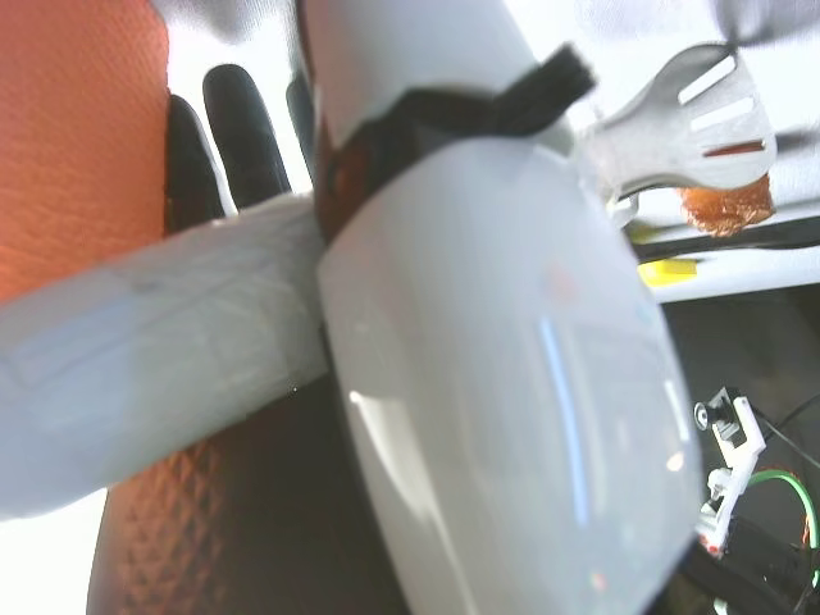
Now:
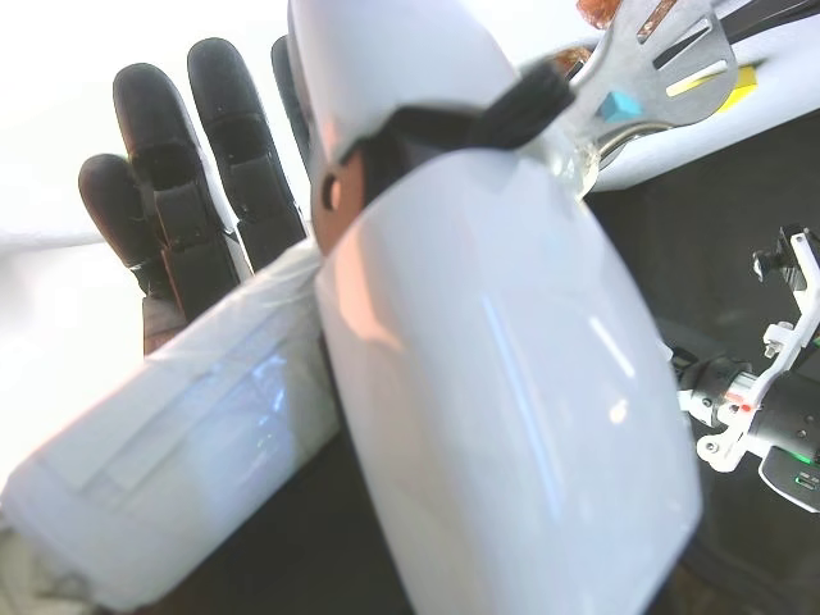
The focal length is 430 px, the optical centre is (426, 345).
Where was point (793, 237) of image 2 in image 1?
[738, 399]
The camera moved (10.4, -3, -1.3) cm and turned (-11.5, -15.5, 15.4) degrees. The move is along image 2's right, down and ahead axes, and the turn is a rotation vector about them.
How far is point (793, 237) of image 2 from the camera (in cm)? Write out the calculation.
Match in image 1: (738, 399)
Lens distortion: too large to triangulate
Depth ≈ 30.5 cm
